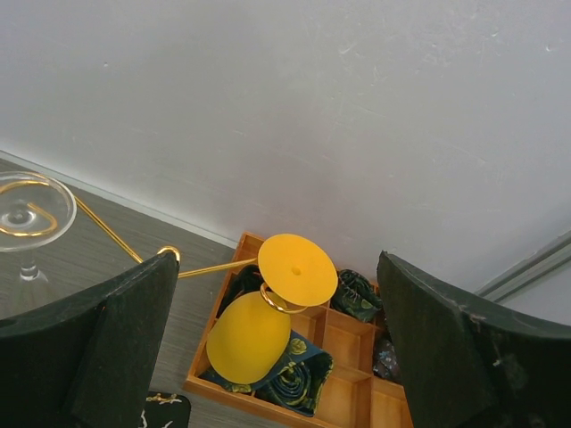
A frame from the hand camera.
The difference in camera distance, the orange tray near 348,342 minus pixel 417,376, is 47.9 cm.
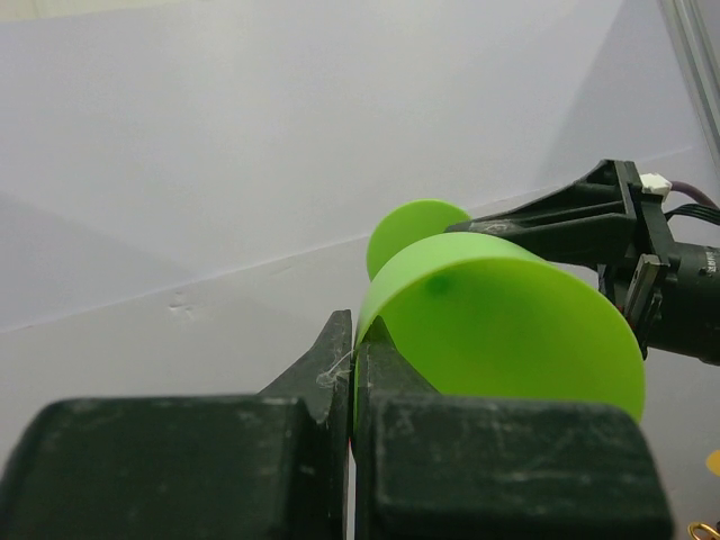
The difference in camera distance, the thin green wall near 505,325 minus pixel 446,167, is -42.9 cm.
